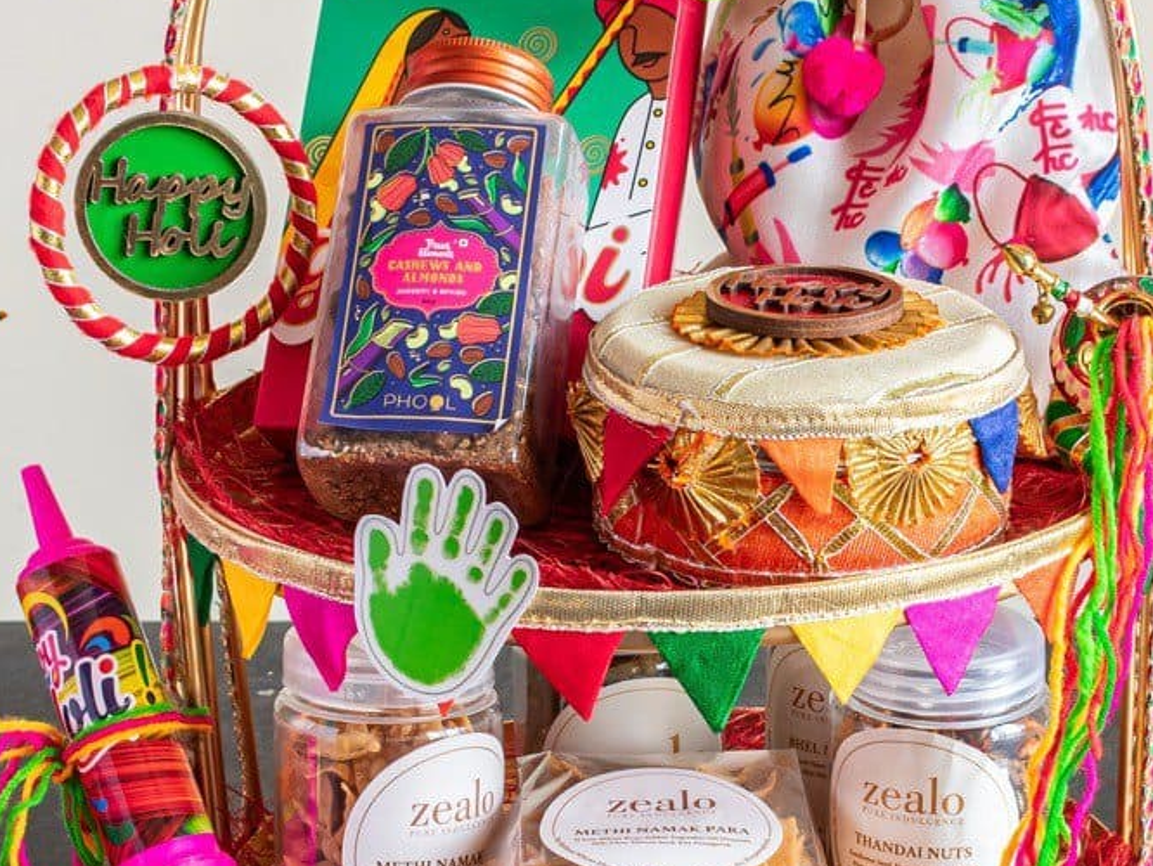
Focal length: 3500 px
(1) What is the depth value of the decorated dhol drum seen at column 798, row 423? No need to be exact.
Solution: Seen from the camera, the decorated dhol drum seen at column 798, row 423 lies at a depth of 96 cm.
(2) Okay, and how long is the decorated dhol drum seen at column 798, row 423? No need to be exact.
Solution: The longest measurement of the decorated dhol drum seen at column 798, row 423 is around 12 cm.
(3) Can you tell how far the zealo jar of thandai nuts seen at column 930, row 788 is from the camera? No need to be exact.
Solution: From the viewpoint of this photo, the zealo jar of thandai nuts seen at column 930, row 788 is 102 cm away.
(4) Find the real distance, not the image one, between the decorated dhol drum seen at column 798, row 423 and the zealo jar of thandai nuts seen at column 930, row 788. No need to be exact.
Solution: In the real scene, the decorated dhol drum seen at column 798, row 423 and the zealo jar of thandai nuts seen at column 930, row 788 are separated by 13 cm, point to point.
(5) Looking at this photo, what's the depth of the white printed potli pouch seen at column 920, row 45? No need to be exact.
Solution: The white printed potli pouch seen at column 920, row 45 is at a depth of 115 cm.
